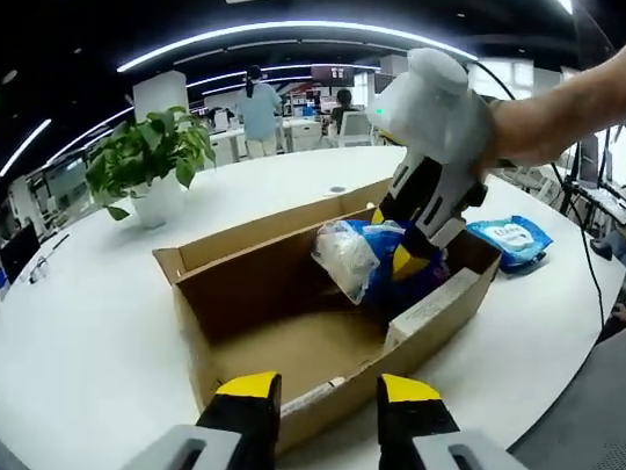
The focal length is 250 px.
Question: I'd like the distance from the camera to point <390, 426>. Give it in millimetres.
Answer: Approximately 59 mm

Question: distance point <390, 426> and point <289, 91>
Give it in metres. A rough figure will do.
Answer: Approximately 6.38 m

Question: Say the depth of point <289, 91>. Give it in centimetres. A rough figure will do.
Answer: Approximately 527 cm

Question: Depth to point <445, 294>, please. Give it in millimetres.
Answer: Approximately 191 mm

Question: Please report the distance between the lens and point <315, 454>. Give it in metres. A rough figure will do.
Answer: Approximately 0.13 m

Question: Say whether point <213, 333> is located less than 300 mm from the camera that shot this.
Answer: Yes

